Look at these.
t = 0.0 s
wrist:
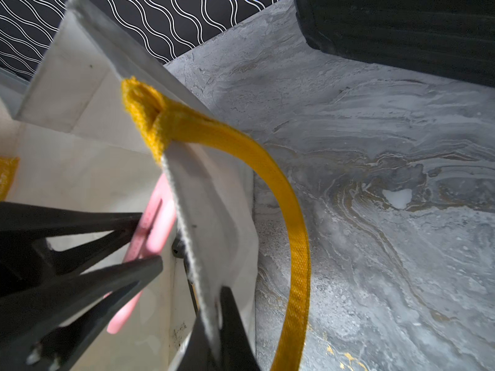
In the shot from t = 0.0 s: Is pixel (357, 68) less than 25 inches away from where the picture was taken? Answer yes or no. Yes.
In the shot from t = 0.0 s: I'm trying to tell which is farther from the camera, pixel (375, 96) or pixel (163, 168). pixel (375, 96)
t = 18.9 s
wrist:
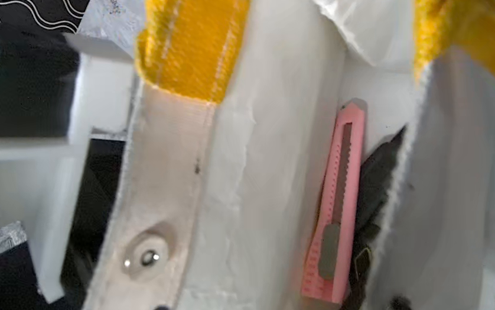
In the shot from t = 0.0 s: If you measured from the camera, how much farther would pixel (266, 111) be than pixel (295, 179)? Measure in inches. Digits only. 1.6
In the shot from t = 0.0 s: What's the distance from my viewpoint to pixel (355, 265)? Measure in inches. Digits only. 8.6
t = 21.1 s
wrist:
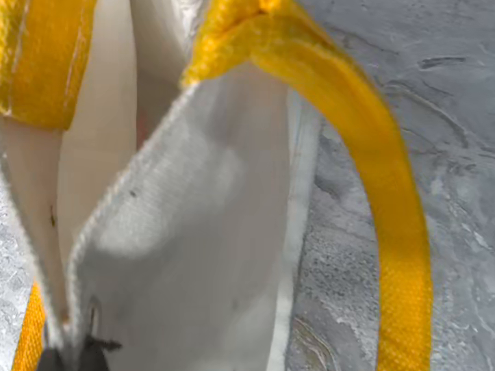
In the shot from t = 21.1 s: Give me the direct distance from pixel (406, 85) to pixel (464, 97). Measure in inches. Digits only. 1.2
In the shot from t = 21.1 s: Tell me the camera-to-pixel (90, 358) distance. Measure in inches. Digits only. 3.4
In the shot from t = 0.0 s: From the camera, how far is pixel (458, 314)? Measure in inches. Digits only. 7.2
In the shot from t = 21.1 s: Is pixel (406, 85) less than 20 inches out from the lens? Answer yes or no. Yes.
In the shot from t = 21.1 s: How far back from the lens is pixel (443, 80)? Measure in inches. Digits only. 13.2
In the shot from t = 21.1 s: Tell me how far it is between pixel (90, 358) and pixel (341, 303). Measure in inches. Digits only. 9.5
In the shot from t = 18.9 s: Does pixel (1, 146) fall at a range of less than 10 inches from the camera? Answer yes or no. Yes.
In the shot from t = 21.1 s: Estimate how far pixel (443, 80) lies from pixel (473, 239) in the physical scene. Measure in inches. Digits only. 3.4
